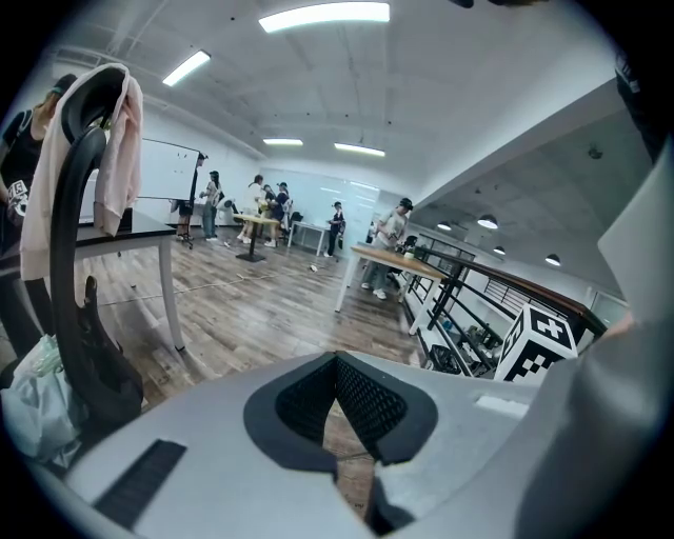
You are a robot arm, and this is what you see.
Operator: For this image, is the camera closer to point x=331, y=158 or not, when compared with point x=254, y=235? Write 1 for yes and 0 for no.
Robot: 0
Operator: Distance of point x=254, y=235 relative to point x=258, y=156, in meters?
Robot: 4.28
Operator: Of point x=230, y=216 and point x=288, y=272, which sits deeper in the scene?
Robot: point x=230, y=216
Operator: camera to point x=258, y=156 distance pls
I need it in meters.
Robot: 4.67
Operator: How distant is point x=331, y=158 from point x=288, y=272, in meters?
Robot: 4.09
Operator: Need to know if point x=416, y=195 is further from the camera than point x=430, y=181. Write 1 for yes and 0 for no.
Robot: 1
